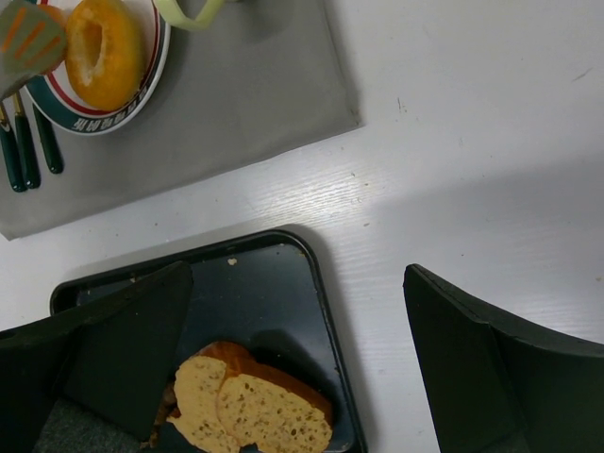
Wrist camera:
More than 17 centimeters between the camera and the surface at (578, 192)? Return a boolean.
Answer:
True
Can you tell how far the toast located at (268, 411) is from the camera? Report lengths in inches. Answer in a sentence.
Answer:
The estimated depth of the toast located at (268, 411) from the camera is 13.0 inches.
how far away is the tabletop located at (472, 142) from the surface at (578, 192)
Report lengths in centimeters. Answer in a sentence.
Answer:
The surface at (578, 192) and the tabletop located at (472, 142) sit about 8.1 centimeters from each other.
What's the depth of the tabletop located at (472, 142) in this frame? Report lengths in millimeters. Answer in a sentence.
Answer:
The tabletop located at (472, 142) lies at roughly 280 millimeters from the camera.
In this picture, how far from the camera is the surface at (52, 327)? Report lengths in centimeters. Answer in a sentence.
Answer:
The surface at (52, 327) appears at a camera distance of 8.0 centimeters.
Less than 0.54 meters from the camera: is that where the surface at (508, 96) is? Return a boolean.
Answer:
True
